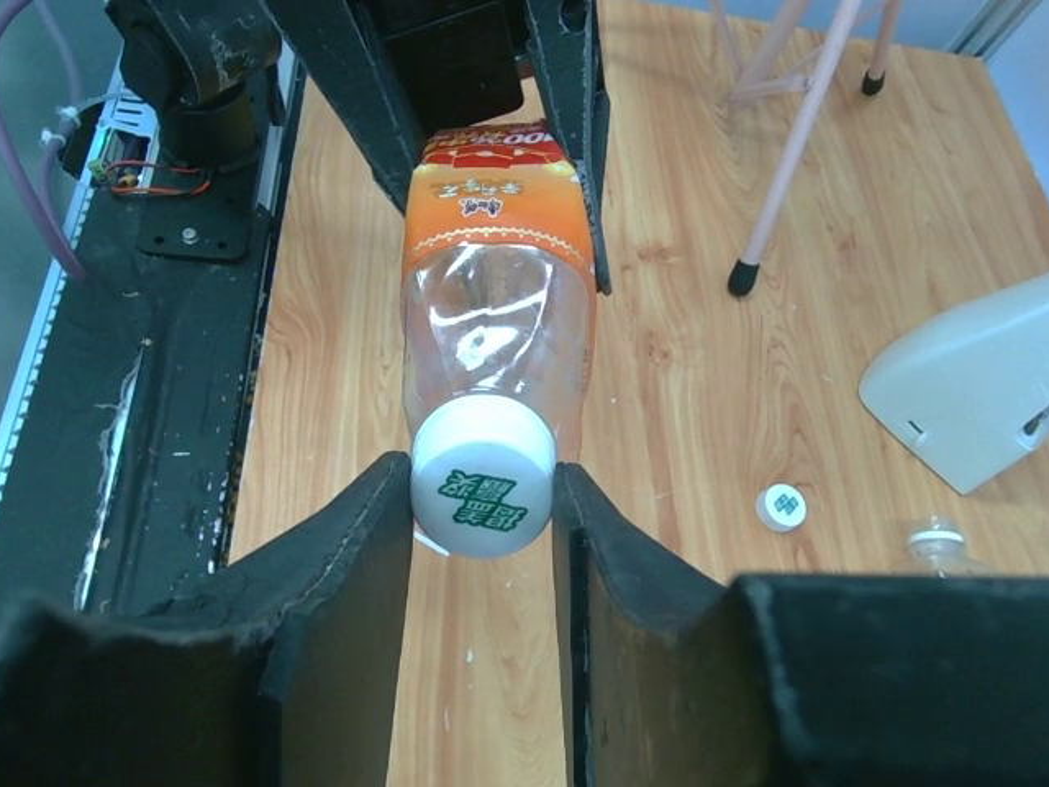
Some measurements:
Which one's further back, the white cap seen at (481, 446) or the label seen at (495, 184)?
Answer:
label
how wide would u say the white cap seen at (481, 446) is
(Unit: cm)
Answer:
2.7
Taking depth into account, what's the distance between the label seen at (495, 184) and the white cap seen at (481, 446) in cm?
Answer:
7.8
